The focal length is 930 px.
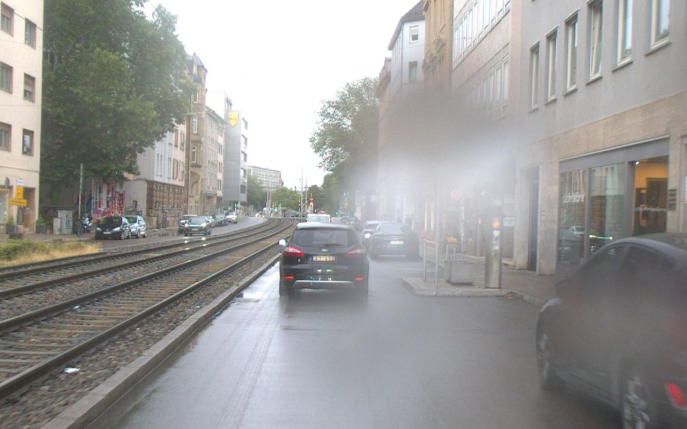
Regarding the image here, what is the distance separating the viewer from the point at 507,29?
31.2 metres

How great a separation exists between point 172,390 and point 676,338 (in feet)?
15.0

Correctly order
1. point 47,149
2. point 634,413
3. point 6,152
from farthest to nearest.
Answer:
1. point 47,149
2. point 6,152
3. point 634,413

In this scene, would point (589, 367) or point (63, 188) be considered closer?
point (589, 367)

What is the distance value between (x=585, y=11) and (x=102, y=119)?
149ft

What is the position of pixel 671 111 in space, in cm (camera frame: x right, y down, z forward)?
(605, -180, 1711)

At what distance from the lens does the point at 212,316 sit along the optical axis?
14.4 m

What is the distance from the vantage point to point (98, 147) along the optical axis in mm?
64132

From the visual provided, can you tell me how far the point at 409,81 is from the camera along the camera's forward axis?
76.7 m

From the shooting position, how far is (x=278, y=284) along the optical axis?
57.1 feet

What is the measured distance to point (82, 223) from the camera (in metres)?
68.9

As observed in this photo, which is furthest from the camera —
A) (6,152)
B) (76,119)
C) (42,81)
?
(76,119)

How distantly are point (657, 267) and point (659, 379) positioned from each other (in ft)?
2.97

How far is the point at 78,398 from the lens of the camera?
25.7 feet

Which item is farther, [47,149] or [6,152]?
[47,149]

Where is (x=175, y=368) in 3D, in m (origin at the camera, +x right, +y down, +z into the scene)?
(-1.78, 1.56, 9.82)

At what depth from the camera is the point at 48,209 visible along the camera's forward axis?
7475 centimetres

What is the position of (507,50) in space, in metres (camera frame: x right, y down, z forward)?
(5.52, -5.25, 31.27)

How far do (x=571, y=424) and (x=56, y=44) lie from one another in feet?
201

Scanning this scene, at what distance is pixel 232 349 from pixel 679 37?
1050 cm

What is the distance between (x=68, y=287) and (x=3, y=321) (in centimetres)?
690

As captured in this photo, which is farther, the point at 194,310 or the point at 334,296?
the point at 334,296

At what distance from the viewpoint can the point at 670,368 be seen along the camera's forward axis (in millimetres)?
5859
